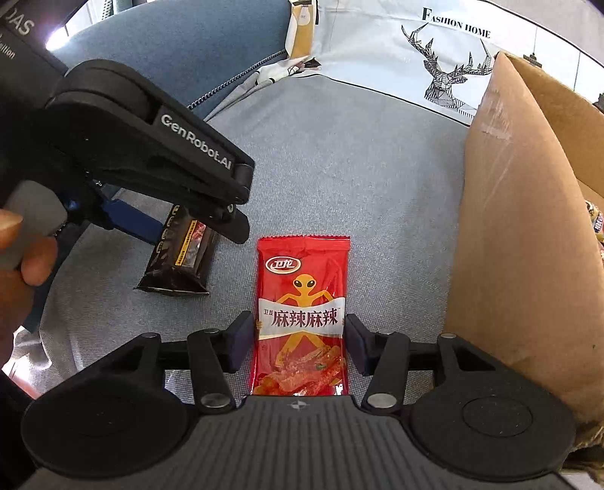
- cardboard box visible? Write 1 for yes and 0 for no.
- 1
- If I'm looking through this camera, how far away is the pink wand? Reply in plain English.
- No pink wand in view, so I can't say.
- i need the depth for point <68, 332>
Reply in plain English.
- I'd estimate 15.8 centimetres.
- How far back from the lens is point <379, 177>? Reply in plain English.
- Point <379, 177> sits about 24.5 centimetres away.
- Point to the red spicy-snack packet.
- <302, 316>
